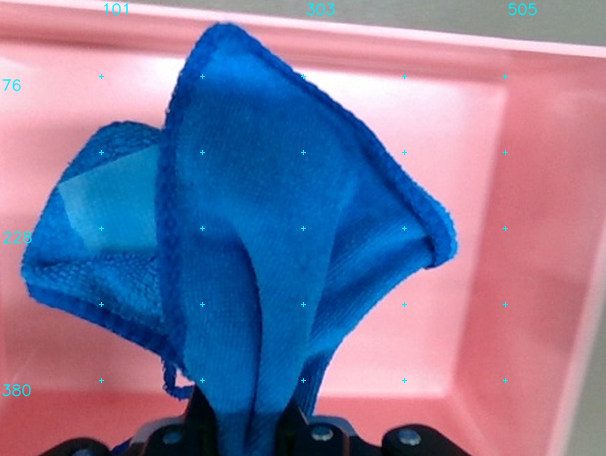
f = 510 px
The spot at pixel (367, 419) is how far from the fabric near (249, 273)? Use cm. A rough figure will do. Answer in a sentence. I get 24 cm.
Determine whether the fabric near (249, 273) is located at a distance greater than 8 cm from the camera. yes
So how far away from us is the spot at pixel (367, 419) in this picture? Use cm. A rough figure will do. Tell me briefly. 33 cm, roughly.
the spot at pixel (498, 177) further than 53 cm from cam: no
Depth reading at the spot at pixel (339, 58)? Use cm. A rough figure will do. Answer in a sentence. I'd say 28 cm.
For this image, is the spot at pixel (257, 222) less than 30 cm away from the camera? yes
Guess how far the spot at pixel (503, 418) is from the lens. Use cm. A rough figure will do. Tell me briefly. Estimated at 30 cm.
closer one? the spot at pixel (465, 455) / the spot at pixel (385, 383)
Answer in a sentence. The spot at pixel (465, 455) is closest.
